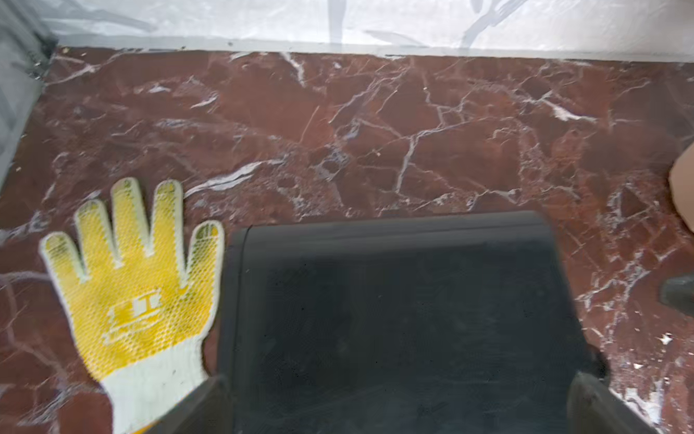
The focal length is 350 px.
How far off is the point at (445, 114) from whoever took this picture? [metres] Approximately 0.457 m.
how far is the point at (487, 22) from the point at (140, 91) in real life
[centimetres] Approximately 48.0 cm.
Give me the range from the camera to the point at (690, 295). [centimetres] Approximately 17.4 cm.
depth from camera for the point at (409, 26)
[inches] Approximately 19.7 in.
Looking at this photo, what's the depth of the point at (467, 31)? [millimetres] Approximately 504 mm.
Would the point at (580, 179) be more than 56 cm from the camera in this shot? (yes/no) No.
